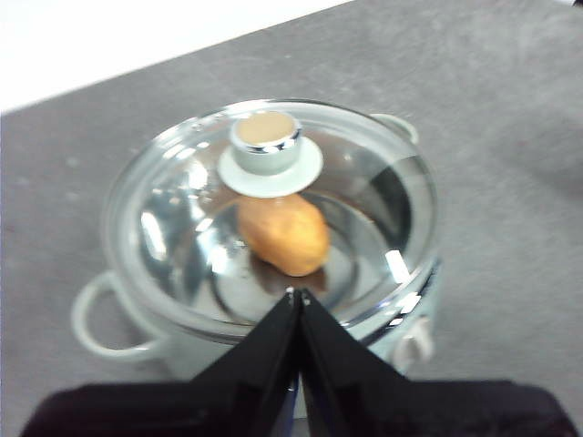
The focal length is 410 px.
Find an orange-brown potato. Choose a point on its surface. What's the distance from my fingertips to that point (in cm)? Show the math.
Where the fingertips would meet: at (298, 302), depth ≈ 13.3 cm
Orange-brown potato: at (283, 234), depth ≈ 33.1 cm
Forward = object depth - fingertip depth = 33.1 - 13.3 = 19.8 cm
Right of the fingertips ≈ -1.2 cm
Down from the fingertips ≈ -1.5 cm
Total distance = √(forward² + right² + down²) = √(19.8² + (-1.2)² + (-1.5)²) = 19.9 cm
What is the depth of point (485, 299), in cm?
38.5
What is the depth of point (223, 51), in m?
0.76
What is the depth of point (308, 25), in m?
0.80
